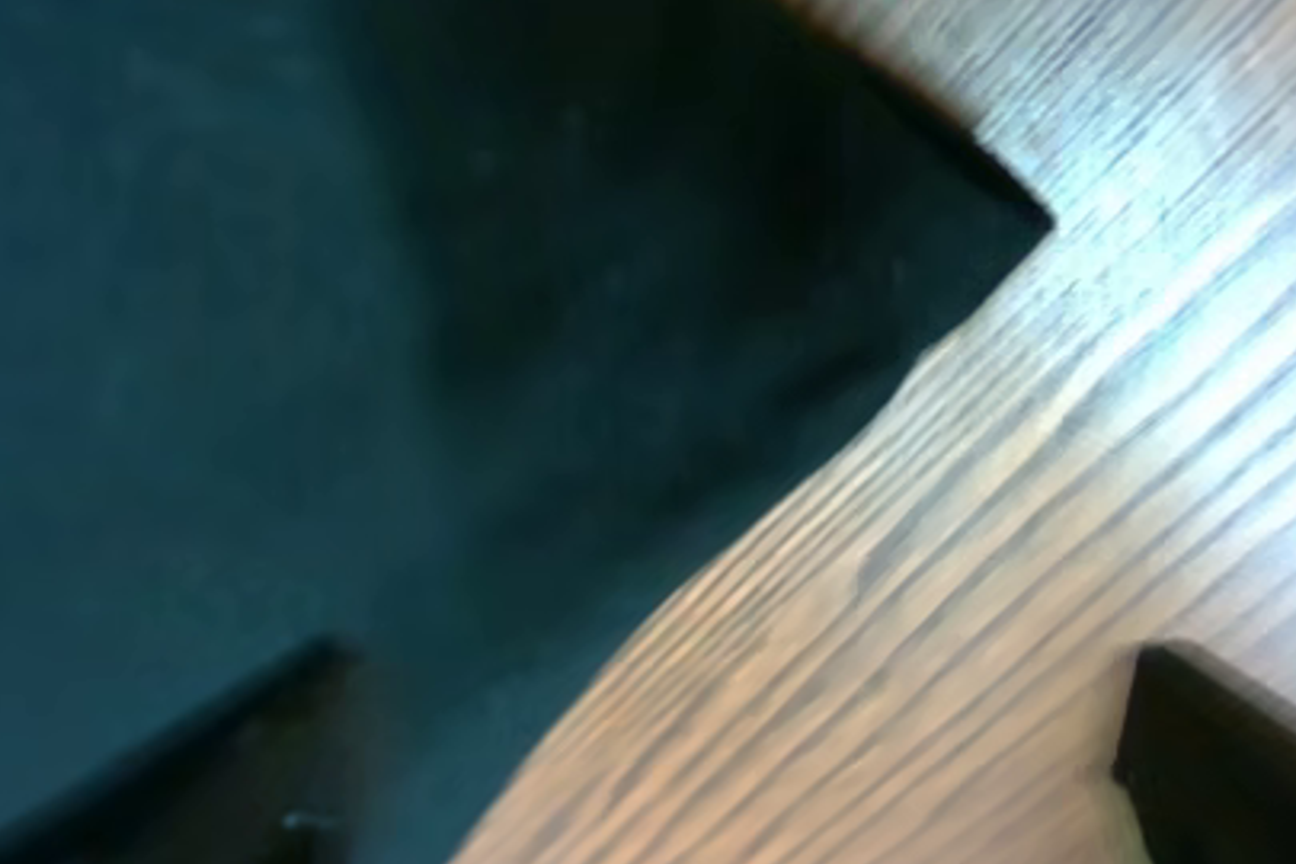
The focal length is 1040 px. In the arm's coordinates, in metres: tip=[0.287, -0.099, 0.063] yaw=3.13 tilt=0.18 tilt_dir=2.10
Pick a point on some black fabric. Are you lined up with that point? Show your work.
Black fabric: pixel (347, 251)
Where the gripper would land: (705, 289)
Offset right in the picture ≈ -0.050 m
Offset up in the picture ≈ 0.008 m
Picture right, in the arm's axes = (cos(yaw), sin(yaw)) = (cos(3.13), sin(3.13)) = (-1.000, 0.012)
Picture up, in the arm's axes = (-sin(yaw), cos(yaw)) = (-0.012, -1.000)
Move = offset right × picture right + offset up × picture up = -0.050 × (-1.000, 0.012) + 0.008 × (-0.012, -1.000) = (0.050, -0.009) m
Target = tip + move = (0.287, -0.099) + (0.050, -0.009) = (0.337, -0.108) m
Distance to move = √(0.050² + (-0.009)²) = 0.051 m
Lined up (within 0.02 m)? 0.051 ≥ 0.02, so no
